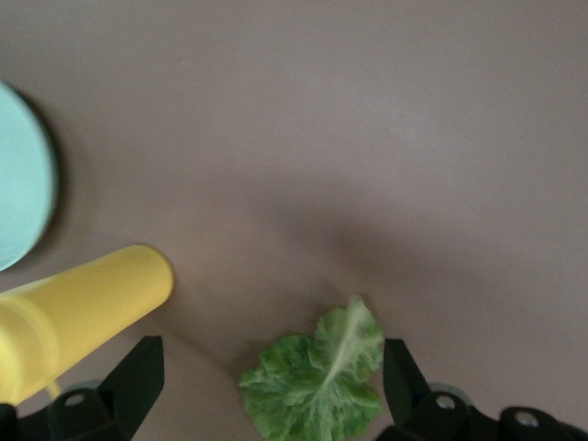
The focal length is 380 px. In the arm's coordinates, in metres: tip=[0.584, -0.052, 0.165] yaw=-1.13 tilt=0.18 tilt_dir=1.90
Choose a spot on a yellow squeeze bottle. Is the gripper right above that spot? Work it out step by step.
Yellow squeeze bottle: pixel (49, 322)
Spot straight below the gripper: (322, 260)
Error right in the image ≈ -0.144 m
Error up in the image ≈ -0.010 m
Image right, in the arm's axes = (cos(yaw), sin(yaw)) = (cos(-1.13), sin(-1.13)) = (0.427, -0.904)
Image up, in the arm's axes = (-sin(yaw), cos(yaw)) = (0.904, 0.427)
Move = error right * image right + error up * image up = -0.144 * (0.427, -0.904) + (-0.010) * (0.904, 0.427) = (-0.071, 0.126) m
New position = tip + move = (0.584, -0.052) + (-0.071, 0.126) = (0.513, 0.074) m
Distance to move = sqrt((-0.071)^2 + 0.126^2) = 0.145 m
Lined up (within 0.02 m)? 0.145 >= 0.02, so no
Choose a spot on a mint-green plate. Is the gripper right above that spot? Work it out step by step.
Mint-green plate: pixel (22, 164)
Spot straight below the gripper: (322, 260)
Error right in the image ≈ -0.293 m
Error up in the image ≈ 0.087 m
Image right, in the arm's axes = (cos(yaw), sin(yaw)) = (cos(-1.13), sin(-1.13)) = (0.427, -0.904)
Image up, in the arm's axes = (-sin(yaw), cos(yaw)) = (0.904, 0.427)
Move = error right * image right + error up * image up = -0.293 * (0.427, -0.904) + 0.087 * (0.904, 0.427) = (-0.046, 0.302) m
New position = tip + move = (0.584, -0.052) + (-0.046, 0.302) = (0.538, 0.250) m
Distance to move = sqrt((-0.046)^2 + 0.302^2) = 0.305 m
Lined up (within 0.02 m)? 0.305 >= 0.02, so no
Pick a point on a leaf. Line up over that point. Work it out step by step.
Leaf: pixel (307, 393)
Spot straight below the gripper: (322, 260)
Error right in the image ≈ -0.011 m
Error up in the image ≈ -0.115 m
Image right, in the arm's axes = (cos(yaw), sin(yaw)) = (cos(-1.13), sin(-1.13)) = (0.427, -0.904)
Image up, in the arm's axes = (-sin(yaw), cos(yaw)) = (0.904, 0.427)
Move = error right * image right + error up * image up = -0.011 * (0.427, -0.904) + (-0.115) * (0.904, 0.427) = (-0.109, -0.039) m
New position = tip + move = (0.584, -0.052) + (-0.109, -0.039) = (0.475, -0.091) m
Distance to move = sqrt((-0.109)^2 + (-0.039)^2) = 0.116 m
Lined up already (within 0.02 m)? 0.116 >= 0.02, so no
